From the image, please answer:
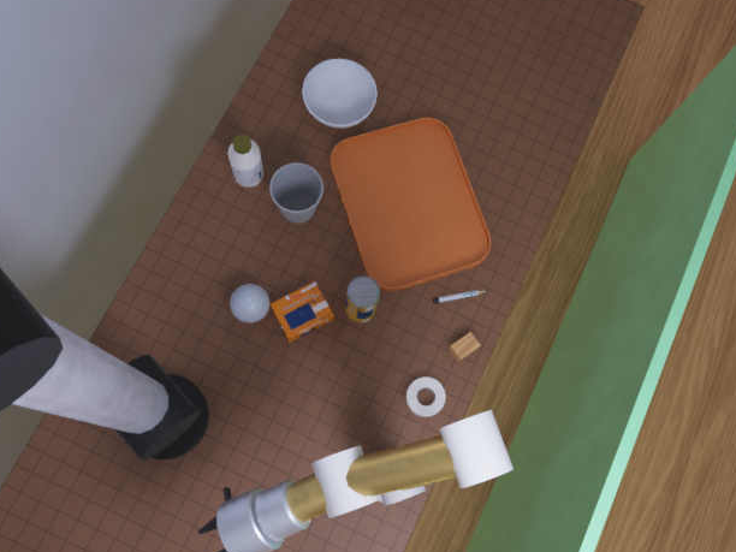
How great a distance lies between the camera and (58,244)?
1608 millimetres

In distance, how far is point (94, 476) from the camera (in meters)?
1.381

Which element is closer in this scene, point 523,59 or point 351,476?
point 351,476

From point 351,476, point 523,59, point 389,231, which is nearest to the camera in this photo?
point 351,476

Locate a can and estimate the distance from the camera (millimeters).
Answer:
(362, 298), 1341 millimeters

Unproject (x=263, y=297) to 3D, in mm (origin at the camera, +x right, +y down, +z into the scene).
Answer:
(-175, 36, 1413)

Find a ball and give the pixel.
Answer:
[249,303]

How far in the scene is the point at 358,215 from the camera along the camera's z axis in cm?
151.3

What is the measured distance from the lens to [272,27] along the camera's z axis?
221.2 centimetres

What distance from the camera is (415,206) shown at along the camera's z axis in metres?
1.524

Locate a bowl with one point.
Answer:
[339, 93]

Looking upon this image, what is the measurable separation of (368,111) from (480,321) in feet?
1.441

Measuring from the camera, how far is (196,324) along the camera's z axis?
1.452 m

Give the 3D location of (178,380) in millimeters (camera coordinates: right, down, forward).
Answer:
(-312, 172, 1391)

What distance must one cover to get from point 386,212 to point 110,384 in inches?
28.92

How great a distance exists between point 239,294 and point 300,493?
1.484 feet

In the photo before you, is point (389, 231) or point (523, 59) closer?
point (389, 231)

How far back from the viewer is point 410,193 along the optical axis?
1.530 m

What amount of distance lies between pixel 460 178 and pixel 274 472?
2.038ft

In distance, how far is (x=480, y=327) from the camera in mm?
1476
